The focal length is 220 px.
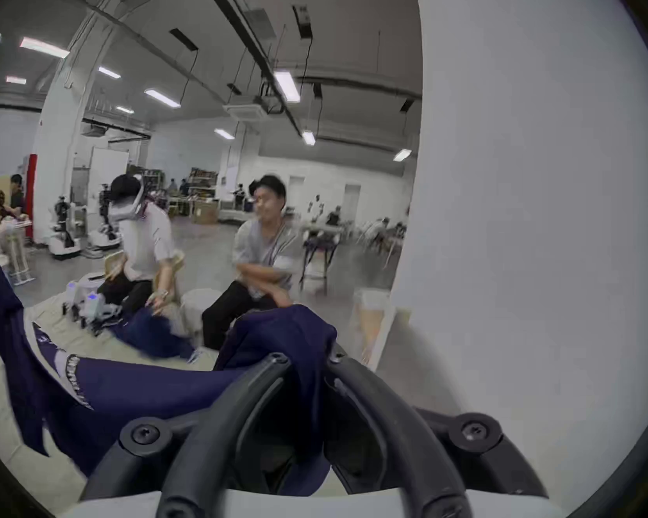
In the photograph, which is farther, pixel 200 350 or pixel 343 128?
pixel 343 128

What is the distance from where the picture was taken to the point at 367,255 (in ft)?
20.192

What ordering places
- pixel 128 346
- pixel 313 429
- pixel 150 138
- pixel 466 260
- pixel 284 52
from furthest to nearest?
pixel 150 138 > pixel 284 52 > pixel 128 346 > pixel 466 260 > pixel 313 429

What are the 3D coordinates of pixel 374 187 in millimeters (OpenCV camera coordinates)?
(1791, -2480, 7359)

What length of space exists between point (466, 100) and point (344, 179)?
23.358 feet

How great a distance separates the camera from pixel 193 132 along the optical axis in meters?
6.804

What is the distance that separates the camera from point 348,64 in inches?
147.89

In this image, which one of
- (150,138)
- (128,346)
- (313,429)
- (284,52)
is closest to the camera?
(313,429)

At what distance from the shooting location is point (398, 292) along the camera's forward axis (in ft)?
3.798

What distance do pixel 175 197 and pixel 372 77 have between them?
784.7 cm

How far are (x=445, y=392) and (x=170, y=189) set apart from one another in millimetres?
9713

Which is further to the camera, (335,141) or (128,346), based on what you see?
(335,141)

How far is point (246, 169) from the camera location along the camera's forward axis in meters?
7.300

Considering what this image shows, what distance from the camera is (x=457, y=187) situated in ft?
2.204

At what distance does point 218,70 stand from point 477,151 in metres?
7.353

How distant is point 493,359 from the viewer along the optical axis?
36.1 cm

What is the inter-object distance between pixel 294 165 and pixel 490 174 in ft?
25.017

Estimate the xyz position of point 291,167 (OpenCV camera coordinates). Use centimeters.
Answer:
(-113.5, -322.2, 731.3)

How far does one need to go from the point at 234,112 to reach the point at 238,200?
3493 millimetres

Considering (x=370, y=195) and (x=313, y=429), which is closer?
(x=313, y=429)

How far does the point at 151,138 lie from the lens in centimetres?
666.5

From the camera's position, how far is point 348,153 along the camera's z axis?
7174 millimetres

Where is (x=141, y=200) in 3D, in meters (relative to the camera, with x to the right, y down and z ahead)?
(-1.018, -0.317, 0.930)
